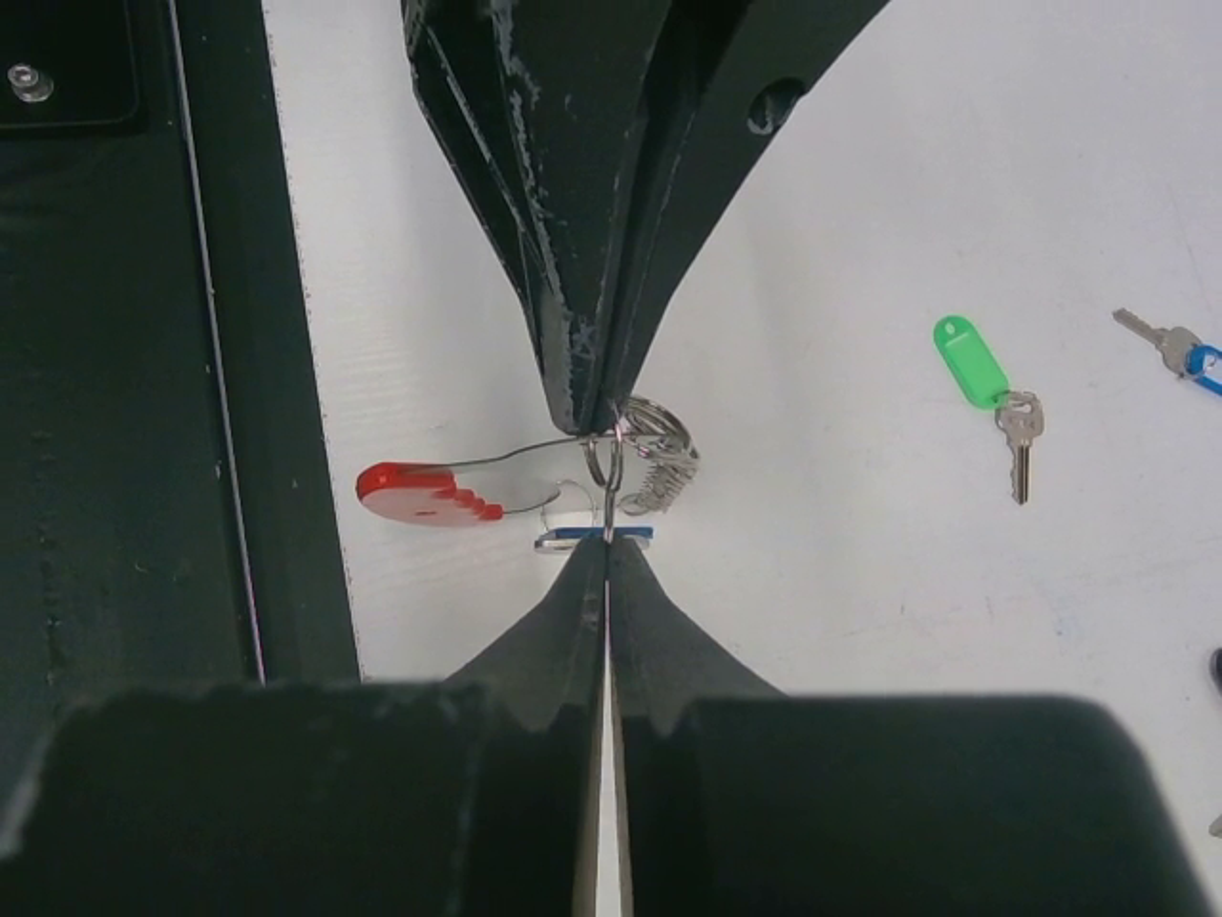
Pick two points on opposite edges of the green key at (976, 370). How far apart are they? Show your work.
Physical size: about 4.8 cm
Edges: (946, 318), (998, 407)
Size in the image = sqrt((998 - 946)^2 + (407 - 318)^2) = 103 px
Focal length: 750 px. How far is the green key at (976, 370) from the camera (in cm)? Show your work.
Depth = focal length * physical size / size in the image = 750 * 4.8 / 103 = 35.0 cm
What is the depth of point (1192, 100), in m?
0.411
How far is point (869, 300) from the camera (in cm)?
34.7
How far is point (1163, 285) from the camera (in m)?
0.384
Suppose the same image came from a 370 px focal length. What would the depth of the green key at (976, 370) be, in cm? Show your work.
Depth = focal length * physical size / size in the image = 370 * 4.8 / 103 = 17.2 cm
